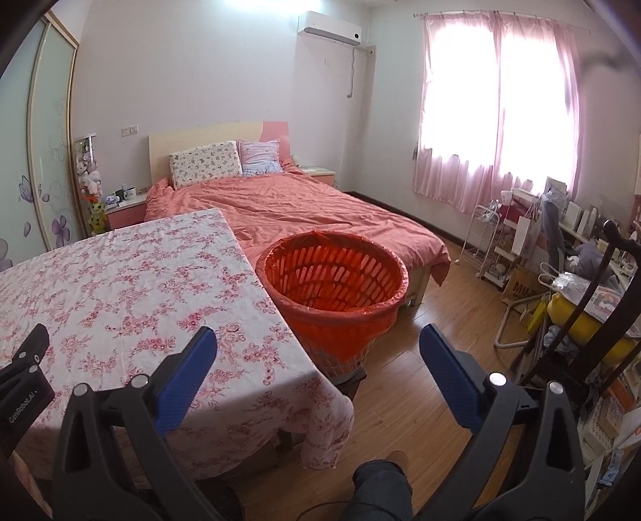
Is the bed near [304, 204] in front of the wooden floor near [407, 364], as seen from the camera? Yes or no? No.
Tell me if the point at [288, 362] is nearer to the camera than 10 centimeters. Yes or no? No.
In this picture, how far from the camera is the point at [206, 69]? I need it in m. 1.697 meters.
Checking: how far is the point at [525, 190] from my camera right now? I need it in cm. 137.6 centimeters.
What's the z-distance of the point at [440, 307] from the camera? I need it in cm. 146.3 centimeters.
